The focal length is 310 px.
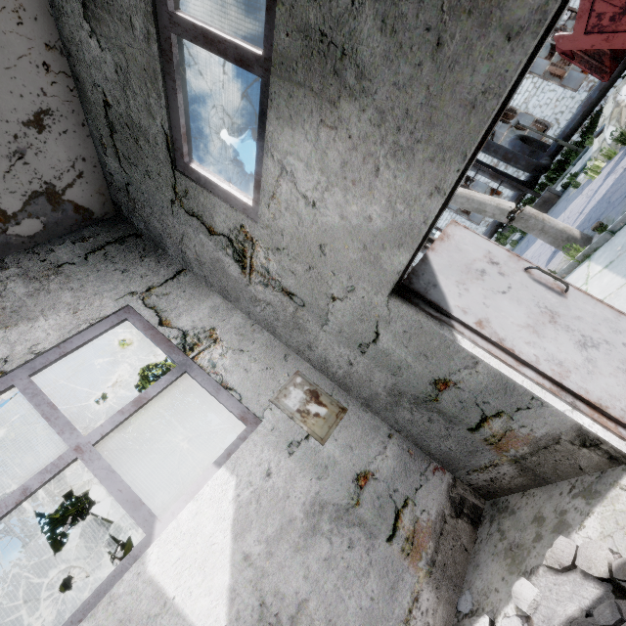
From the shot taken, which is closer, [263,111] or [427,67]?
[427,67]

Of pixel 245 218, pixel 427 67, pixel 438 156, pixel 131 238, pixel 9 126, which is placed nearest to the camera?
pixel 427 67

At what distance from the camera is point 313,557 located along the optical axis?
302cm

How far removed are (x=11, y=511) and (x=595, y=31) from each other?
1378 centimetres

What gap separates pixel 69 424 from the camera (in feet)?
10.9

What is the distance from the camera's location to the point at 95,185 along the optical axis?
4.84 metres

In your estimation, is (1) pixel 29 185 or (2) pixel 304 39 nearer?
(2) pixel 304 39

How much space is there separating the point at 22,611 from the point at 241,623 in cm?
631

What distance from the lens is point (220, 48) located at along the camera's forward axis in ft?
8.25

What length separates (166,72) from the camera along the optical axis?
2992 mm

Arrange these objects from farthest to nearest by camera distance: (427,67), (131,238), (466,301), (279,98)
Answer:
(131,238) > (466,301) > (279,98) > (427,67)

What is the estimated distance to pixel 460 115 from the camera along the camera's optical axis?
1804 mm

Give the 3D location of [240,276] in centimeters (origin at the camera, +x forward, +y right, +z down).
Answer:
(414, -96, -48)

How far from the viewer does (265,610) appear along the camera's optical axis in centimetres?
271

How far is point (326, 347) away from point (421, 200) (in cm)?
216

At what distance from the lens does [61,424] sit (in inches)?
130

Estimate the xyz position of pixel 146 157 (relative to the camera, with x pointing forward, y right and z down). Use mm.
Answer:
(3908, -2082, -1936)

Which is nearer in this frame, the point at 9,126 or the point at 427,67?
the point at 427,67

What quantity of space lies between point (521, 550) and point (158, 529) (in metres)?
3.29

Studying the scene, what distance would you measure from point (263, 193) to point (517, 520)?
4.01 meters

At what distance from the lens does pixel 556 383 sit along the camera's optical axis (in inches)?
102

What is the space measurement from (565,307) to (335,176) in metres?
2.50

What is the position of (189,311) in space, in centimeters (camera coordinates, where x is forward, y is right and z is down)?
(447, -177, -2)
